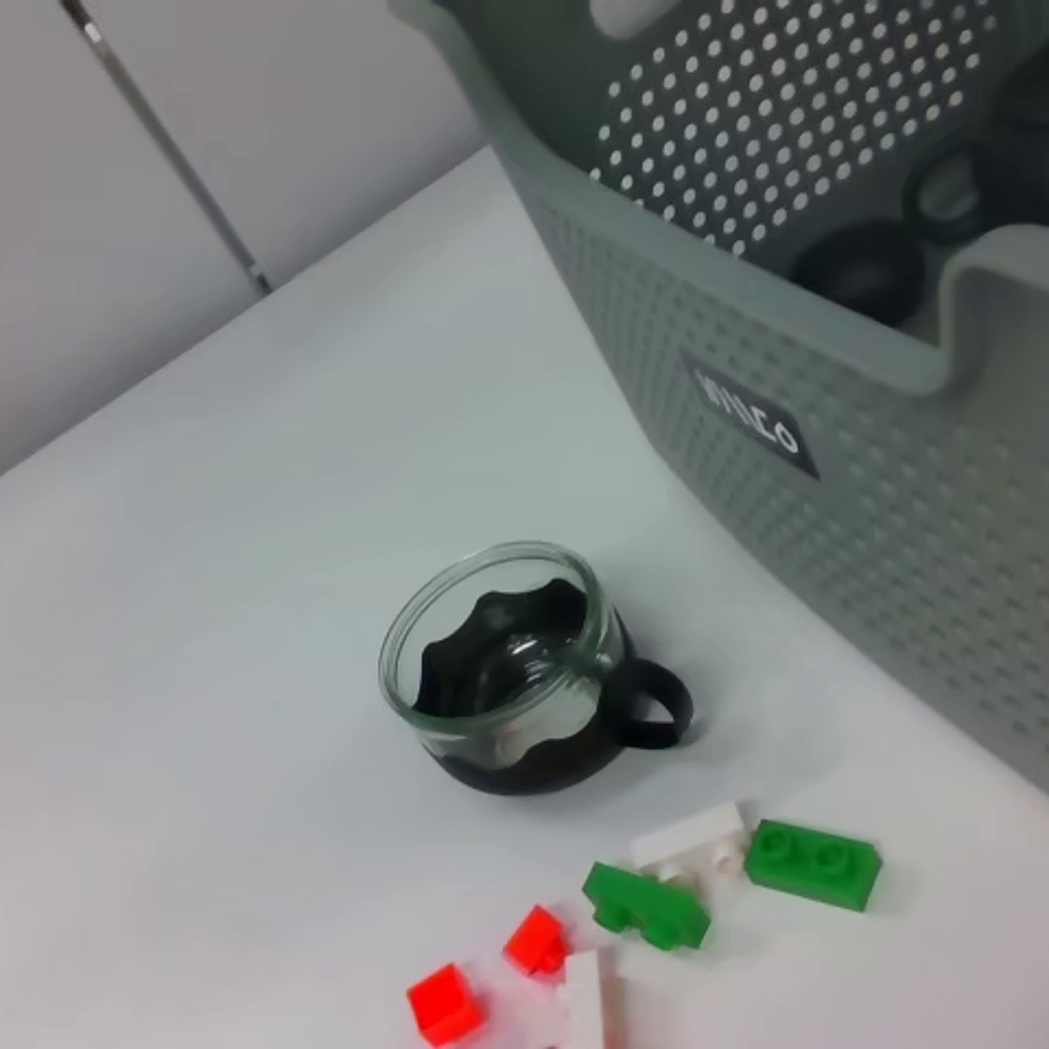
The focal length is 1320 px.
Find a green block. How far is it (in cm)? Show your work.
Location: (811, 864)
Endpoints: (751, 849), (876, 880)
Size in the image = sqrt((876 - 751)^2 + (880 - 849)^2) = 129 px
Real size ≈ 3.2 cm
Distance from the camera = focal length * real size / size in the image = 1320 * 3.2 / 129 = 32.7 cm
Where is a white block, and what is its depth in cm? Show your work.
Location: (696, 851)
Endpoints: (642, 871), (748, 832)
Size in the image = sqrt((748 - 642)^2 + (871 - 832)^2) = 113 px
Real size ≈ 3.1 cm
Distance from the camera = focal length * real size / size in the image = 1320 * 3.1 / 113 = 36.2 cm
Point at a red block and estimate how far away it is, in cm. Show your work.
Location: (534, 949)
Endpoints: (522, 971), (558, 922)
Size in the image = sqrt((558 - 522)^2 + (971 - 922)^2) = 61 px
Real size ≈ 1.6 cm
Distance from the camera = focal length * real size / size in the image = 1320 * 1.6 / 61 = 34.6 cm
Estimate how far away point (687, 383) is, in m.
0.365
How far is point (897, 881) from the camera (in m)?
0.341
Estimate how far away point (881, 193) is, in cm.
51.0
